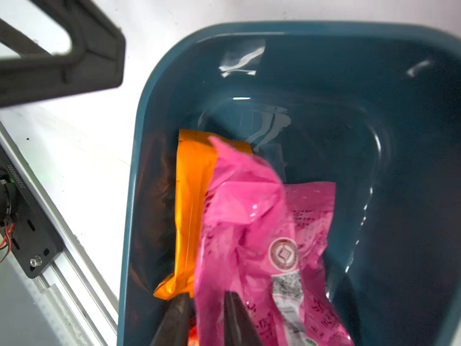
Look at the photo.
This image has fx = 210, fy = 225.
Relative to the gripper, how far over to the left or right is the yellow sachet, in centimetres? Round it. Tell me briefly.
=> Should be 1cm left.
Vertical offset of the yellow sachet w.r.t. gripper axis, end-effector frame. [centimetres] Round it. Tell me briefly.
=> Moving 4cm up aligns it.
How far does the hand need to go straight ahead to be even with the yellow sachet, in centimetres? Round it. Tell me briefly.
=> Around 7cm to go.
